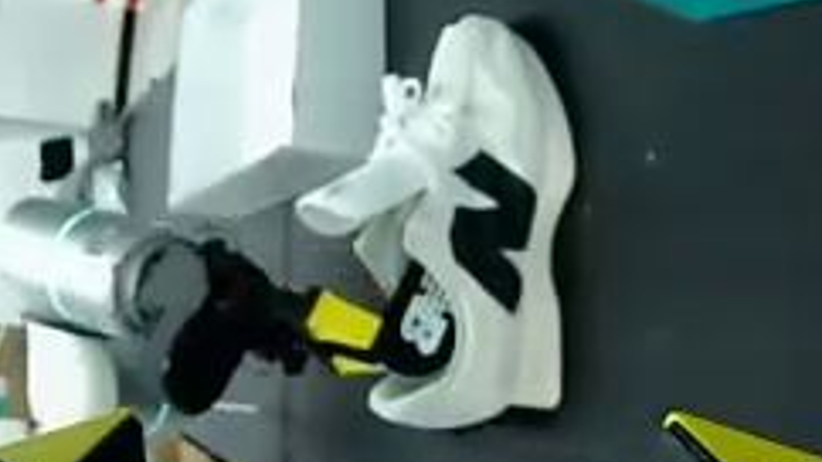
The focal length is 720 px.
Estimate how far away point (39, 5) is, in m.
4.461
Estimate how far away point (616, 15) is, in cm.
46.0
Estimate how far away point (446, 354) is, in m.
0.445
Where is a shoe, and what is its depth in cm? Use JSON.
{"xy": [456, 202], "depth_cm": 45.4}
